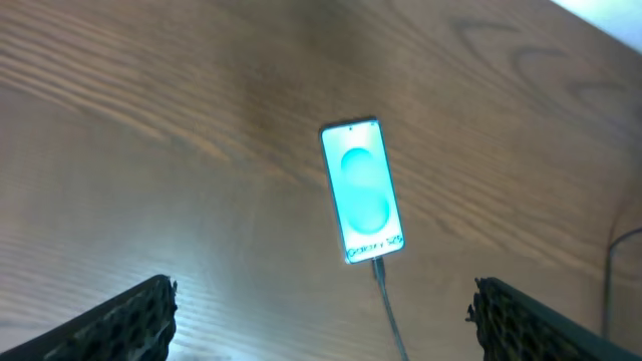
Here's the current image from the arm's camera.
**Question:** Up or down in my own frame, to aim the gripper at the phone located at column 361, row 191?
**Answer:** Down.

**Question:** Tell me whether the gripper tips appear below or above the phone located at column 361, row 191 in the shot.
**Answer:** Below.

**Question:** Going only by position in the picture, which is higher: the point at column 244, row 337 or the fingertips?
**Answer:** The fingertips.

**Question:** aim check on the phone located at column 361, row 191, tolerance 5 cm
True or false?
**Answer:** False.

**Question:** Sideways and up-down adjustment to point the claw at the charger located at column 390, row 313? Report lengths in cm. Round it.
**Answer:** Right by 7 cm; down by 22 cm.

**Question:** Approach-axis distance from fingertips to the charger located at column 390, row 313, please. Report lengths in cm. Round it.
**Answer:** 19 cm.

